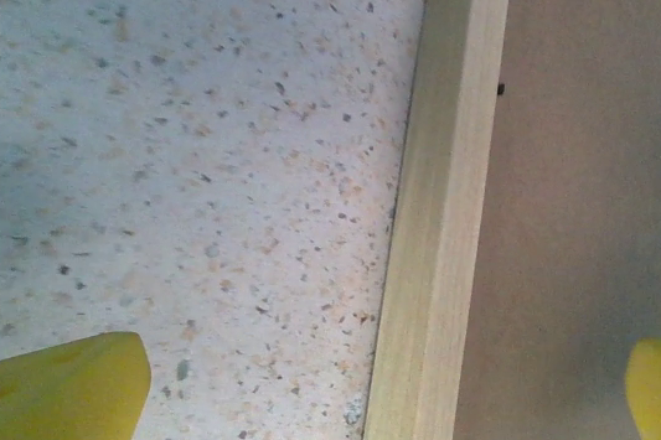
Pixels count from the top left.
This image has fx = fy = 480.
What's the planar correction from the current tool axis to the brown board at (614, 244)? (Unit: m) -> You'd move 0.116 metres to the right and 0.064 metres down.
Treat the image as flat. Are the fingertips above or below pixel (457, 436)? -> In the image, the fingertips are above pixel (457, 436).
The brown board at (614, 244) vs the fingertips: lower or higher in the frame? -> The brown board at (614, 244) is higher in the frame.
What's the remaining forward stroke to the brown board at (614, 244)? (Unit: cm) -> 13.7 centimetres in the pointing direction.
